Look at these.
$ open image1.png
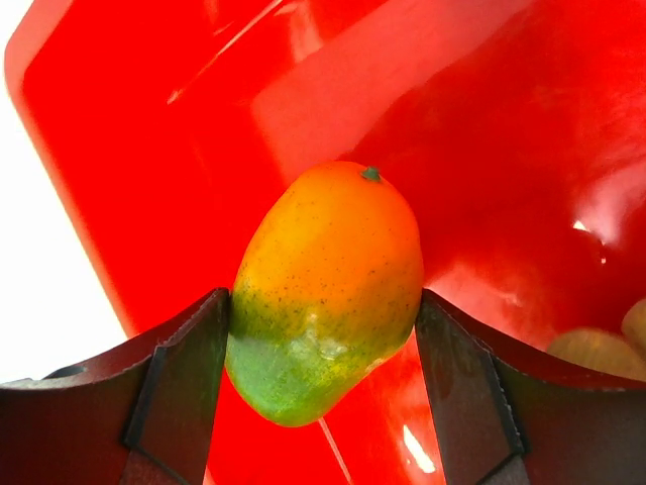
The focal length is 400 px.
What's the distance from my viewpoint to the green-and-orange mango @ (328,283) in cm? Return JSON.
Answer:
{"value_cm": 11.5}
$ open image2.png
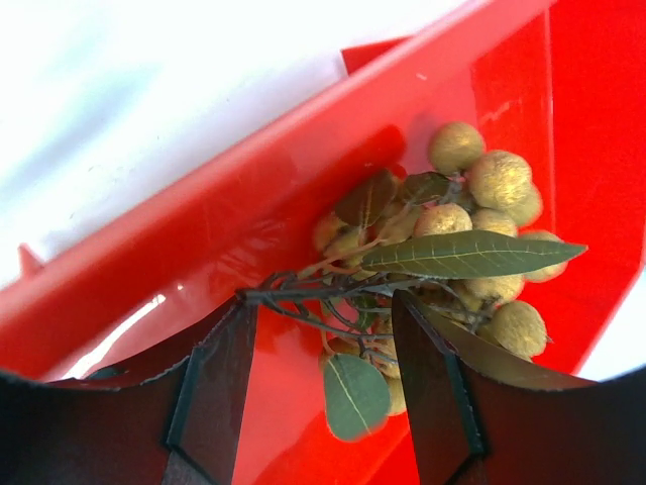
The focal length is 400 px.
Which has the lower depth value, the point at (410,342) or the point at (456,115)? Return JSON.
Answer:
{"value": "point at (410,342)"}
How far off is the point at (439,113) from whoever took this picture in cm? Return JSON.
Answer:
{"value_cm": 23.7}
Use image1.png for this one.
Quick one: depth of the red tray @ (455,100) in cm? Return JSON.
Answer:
{"value_cm": 15.6}
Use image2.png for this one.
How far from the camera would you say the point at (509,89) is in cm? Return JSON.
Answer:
{"value_cm": 27.9}
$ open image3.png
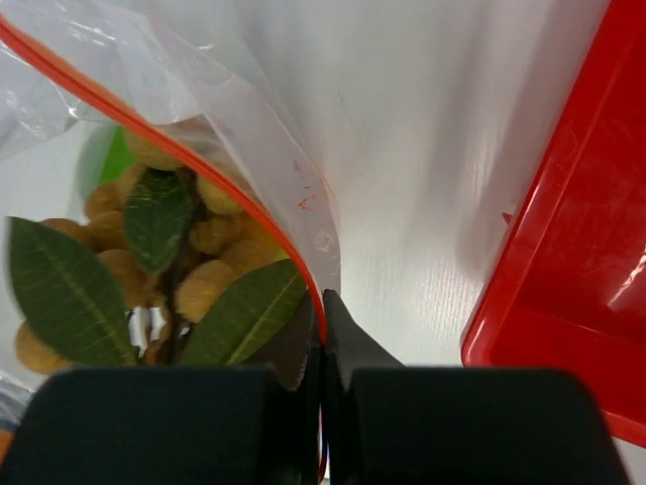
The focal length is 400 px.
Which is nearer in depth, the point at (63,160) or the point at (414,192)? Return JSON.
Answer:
{"value": "point at (414,192)"}
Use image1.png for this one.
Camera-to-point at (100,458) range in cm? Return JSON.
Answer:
{"value_cm": 6.3}
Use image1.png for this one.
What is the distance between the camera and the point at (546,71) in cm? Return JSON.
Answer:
{"value_cm": 13.9}
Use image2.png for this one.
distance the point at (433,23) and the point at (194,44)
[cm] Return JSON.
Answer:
{"value_cm": 13.9}
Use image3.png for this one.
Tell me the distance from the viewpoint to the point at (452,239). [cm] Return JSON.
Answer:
{"value_cm": 25.7}
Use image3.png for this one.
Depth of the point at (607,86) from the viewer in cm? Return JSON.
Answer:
{"value_cm": 14.9}
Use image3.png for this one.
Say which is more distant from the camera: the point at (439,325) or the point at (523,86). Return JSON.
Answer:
{"value": "point at (439,325)"}
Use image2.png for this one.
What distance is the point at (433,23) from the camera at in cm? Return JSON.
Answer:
{"value_cm": 21.7}
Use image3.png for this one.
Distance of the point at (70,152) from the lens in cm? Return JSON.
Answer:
{"value_cm": 32.4}
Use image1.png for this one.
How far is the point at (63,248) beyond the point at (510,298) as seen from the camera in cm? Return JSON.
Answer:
{"value_cm": 15.1}
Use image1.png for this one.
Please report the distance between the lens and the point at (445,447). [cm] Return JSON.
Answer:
{"value_cm": 10.7}
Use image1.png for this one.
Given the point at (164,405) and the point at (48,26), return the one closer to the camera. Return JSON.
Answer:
{"value": "point at (164,405)"}
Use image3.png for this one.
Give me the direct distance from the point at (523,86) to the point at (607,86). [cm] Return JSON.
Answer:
{"value_cm": 7.8}
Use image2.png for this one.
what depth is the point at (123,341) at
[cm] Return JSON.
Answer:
{"value_cm": 15.2}
